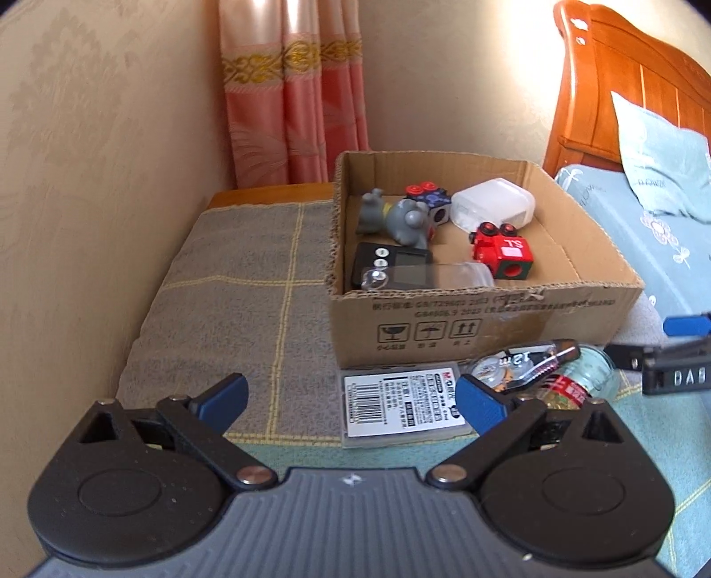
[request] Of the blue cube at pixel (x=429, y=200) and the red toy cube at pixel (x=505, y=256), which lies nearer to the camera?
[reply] The red toy cube.
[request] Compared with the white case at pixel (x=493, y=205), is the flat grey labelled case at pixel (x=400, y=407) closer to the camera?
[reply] Yes.
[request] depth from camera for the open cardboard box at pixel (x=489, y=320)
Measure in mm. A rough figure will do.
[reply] Around 205 mm.
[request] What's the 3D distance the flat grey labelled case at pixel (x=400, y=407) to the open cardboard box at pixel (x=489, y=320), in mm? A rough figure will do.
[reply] Around 82 mm.
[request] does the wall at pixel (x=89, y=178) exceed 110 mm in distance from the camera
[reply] Yes.
